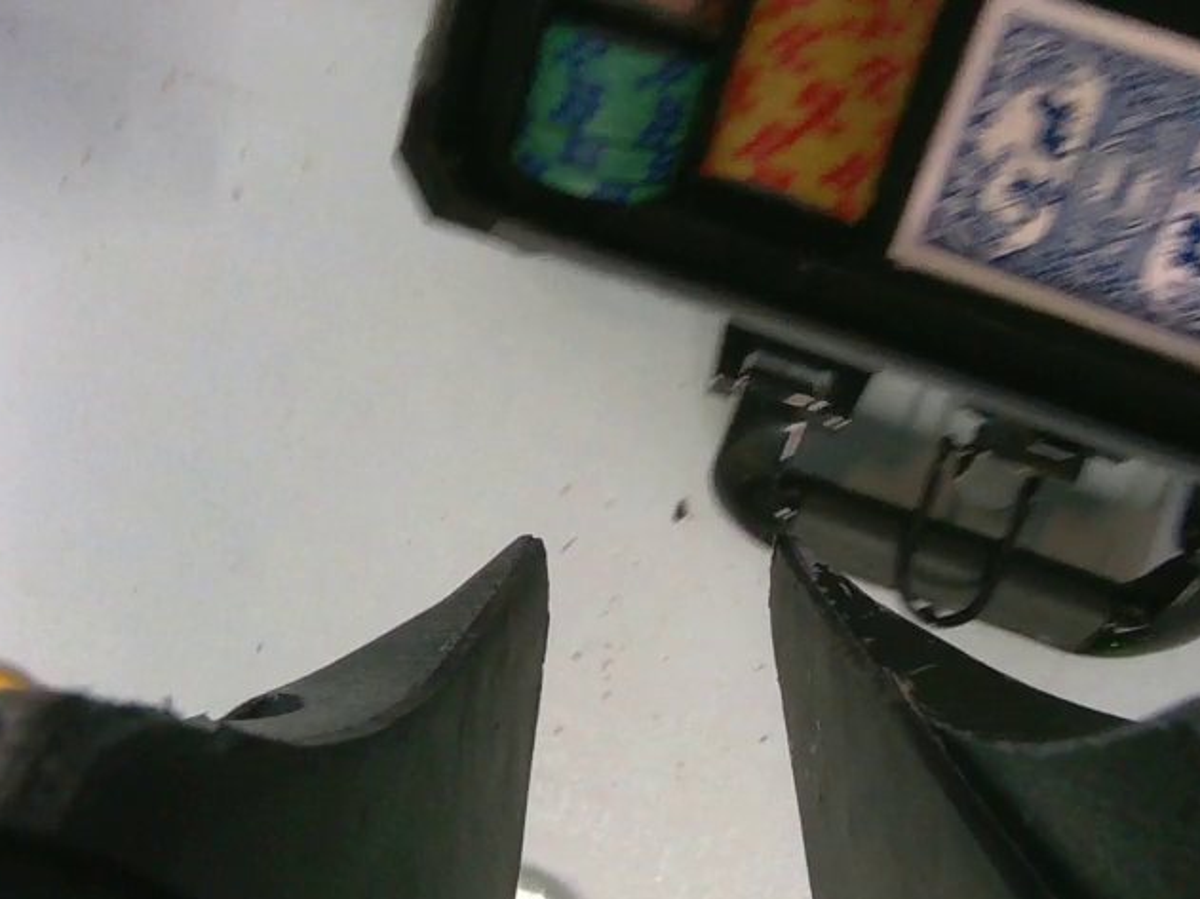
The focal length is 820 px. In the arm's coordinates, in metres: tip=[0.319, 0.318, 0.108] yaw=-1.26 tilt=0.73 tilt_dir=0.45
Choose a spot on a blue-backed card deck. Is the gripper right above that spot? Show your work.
Blue-backed card deck: at (1143, 162)
Spot straight below the gripper: (699, 465)
Error right in the picture ≈ 0.105 m
Error up in the picture ≈ 0.079 m
Picture right, in the arm's axes = (cos(yaw), sin(yaw)) = (cos(-1.26), sin(-1.26)) = (0.306, -0.952)
Picture up, in the arm's axes = (-sin(yaw), cos(yaw)) = (0.952, 0.306)
Move = error right × picture right + error up × picture up = 0.105 × (0.306, -0.952) + 0.079 × (0.952, 0.306) = (0.107, -0.076) m
Goal = tip + move = (0.319, 0.318) + (0.107, -0.076) = (0.426, 0.242) m
Distance to move = √(0.107² + (-0.076)²) = 0.131 m
Lined up (within 0.02 m)? 0.131 ≥ 0.02, so no
